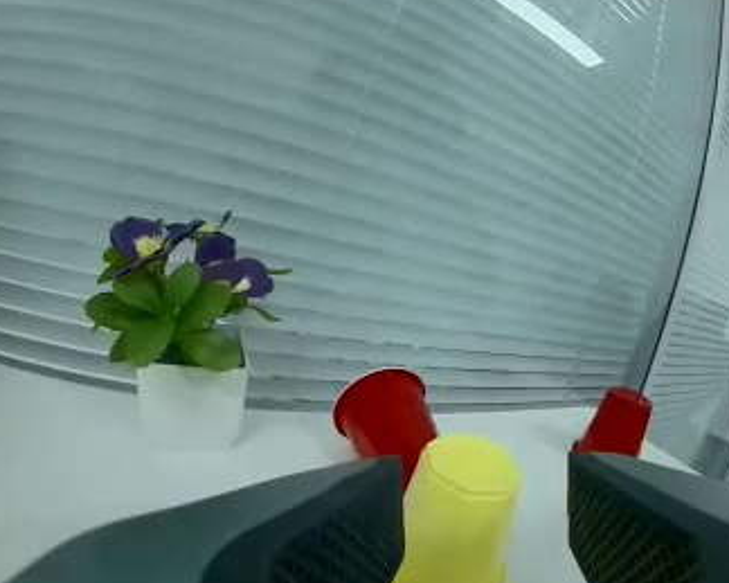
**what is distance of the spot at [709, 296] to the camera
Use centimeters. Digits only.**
46.0

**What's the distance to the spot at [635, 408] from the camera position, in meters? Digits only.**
0.229

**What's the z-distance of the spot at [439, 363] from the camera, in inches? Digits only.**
14.3

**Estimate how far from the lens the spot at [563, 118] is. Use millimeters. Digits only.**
320

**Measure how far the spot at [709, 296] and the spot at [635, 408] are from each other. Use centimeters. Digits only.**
53.1

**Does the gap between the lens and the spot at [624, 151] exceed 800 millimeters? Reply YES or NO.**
NO.

